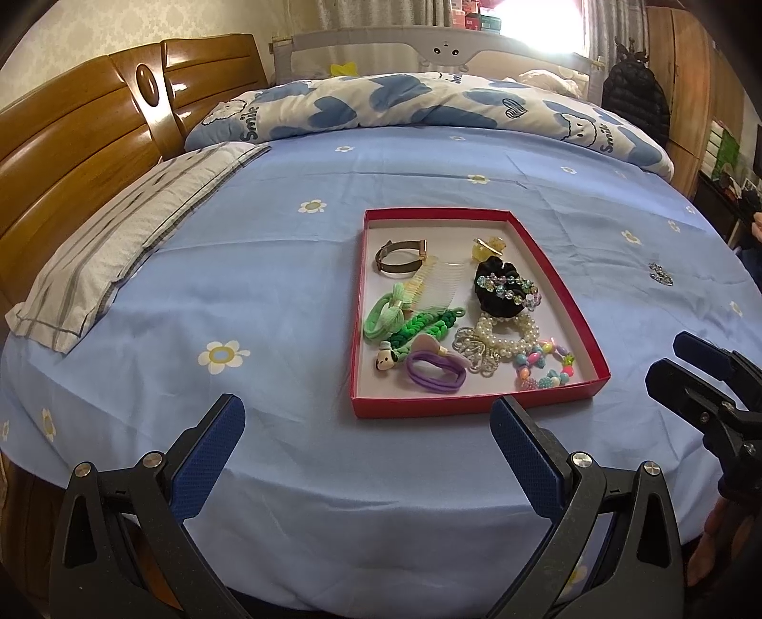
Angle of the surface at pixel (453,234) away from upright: 87°
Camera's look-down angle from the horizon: 44°
